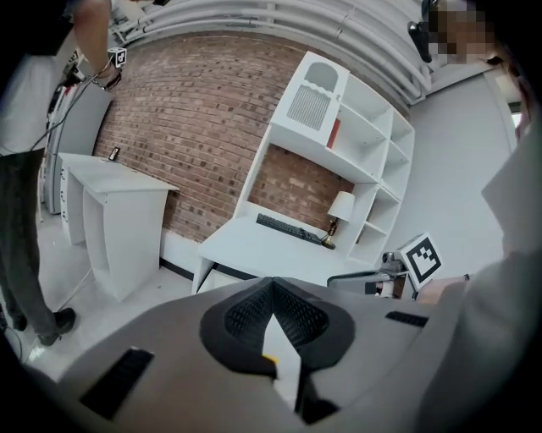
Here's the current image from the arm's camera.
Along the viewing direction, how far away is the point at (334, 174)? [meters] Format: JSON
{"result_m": 0.916}
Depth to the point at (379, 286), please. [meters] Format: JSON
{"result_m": 0.144}
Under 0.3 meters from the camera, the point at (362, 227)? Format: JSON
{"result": false}
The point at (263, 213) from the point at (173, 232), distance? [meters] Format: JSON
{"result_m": 0.801}
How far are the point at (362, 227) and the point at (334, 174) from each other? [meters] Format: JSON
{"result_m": 0.462}
